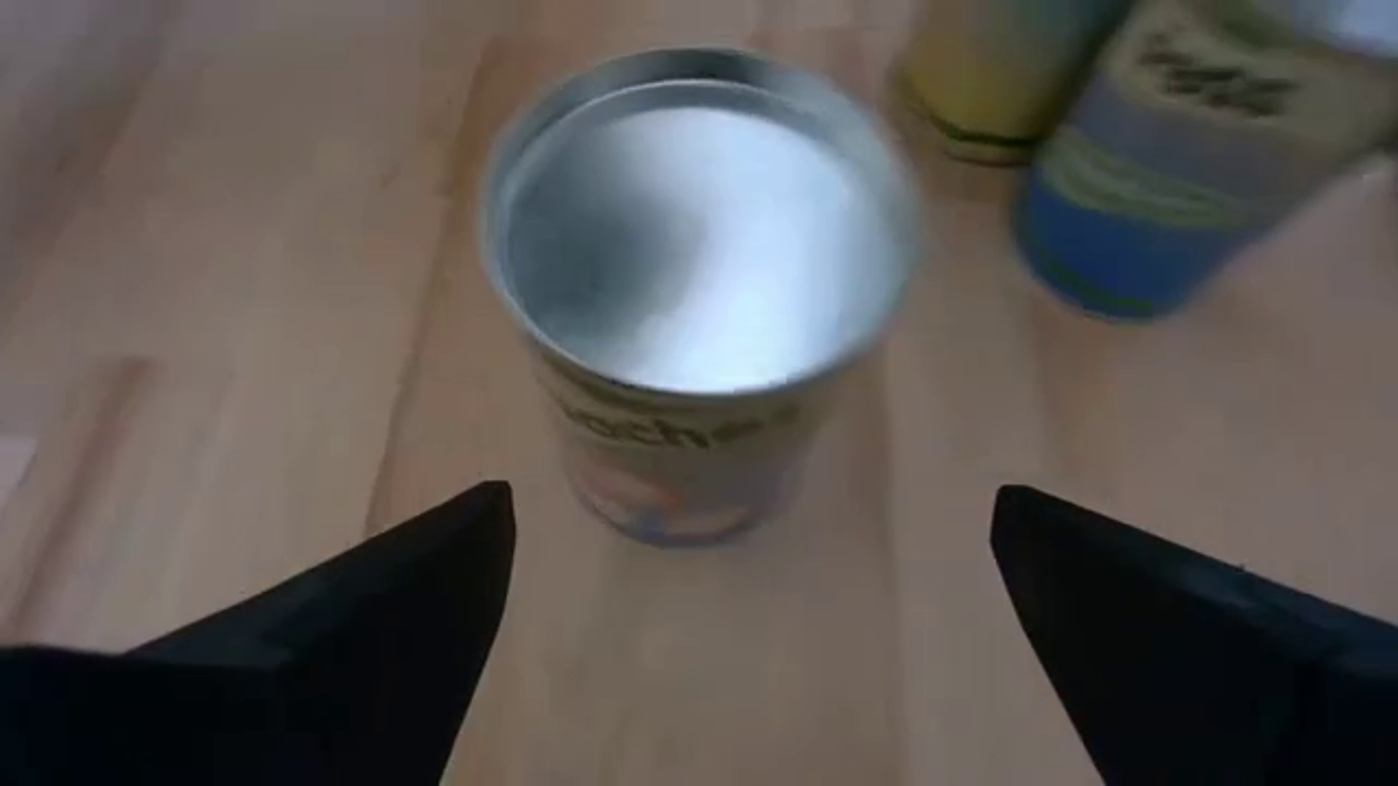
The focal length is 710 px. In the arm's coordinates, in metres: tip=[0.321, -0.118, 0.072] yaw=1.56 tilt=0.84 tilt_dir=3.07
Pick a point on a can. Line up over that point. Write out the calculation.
Can: at (702, 221)
Going straight down, the gripper lands at: (725, 620)
Error right in the image ≈ -0.011 m
Error up in the image ≈ 0.042 m
Image right, in the arm's axes = (cos(yaw), sin(yaw)) = (cos(1.56), sin(1.56)) = (0.011, 1.000)
Image up, in the arm's axes = (-sin(yaw), cos(yaw)) = (-1.000, 0.011)
Move = error right × image right + error up × image up = -0.011 × (0.011, 1.000) + 0.042 × (-1.000, 0.011) = (-0.042, -0.011) m
Goal = tip + move = (0.321, -0.118) + (-0.042, -0.011) = (0.279, -0.129) m
Length of the move = √((-0.042)² + (-0.011)²) = 0.043 m
Lined up to begin with (within 0.02 m)? 0.043 ≥ 0.02, so no
